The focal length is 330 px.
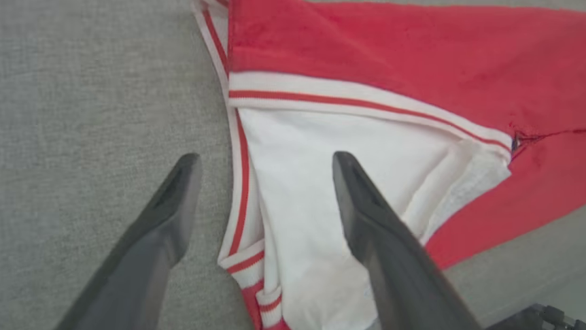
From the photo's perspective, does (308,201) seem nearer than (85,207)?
No

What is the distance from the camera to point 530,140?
23.6 cm

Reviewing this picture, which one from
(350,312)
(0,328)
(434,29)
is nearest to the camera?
(0,328)

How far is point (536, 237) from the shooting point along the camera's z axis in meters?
0.23

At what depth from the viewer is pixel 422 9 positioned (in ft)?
0.72

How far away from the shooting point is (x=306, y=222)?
167mm

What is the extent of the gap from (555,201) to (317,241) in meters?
0.18

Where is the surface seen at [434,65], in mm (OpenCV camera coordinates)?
(89, -63, 217)

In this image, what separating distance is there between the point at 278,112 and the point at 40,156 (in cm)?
11.1

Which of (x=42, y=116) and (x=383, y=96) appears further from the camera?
(x=383, y=96)

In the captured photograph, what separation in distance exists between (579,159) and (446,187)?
127mm

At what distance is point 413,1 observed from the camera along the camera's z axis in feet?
0.72

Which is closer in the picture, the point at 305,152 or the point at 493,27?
the point at 305,152

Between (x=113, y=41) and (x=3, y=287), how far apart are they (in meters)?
0.12

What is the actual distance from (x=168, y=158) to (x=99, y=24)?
0.251ft

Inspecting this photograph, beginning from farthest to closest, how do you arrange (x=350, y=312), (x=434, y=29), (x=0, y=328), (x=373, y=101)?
(x=434, y=29)
(x=373, y=101)
(x=350, y=312)
(x=0, y=328)

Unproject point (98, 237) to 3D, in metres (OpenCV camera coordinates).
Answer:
(-0.082, 0.031, 0.134)

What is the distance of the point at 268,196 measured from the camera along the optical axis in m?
0.16

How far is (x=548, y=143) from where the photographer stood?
24.1 cm

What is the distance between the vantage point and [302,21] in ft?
0.58

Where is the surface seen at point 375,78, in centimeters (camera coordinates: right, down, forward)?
(4.7, -5.0, 19.3)

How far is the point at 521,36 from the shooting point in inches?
9.63

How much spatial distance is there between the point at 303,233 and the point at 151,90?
10.1 cm
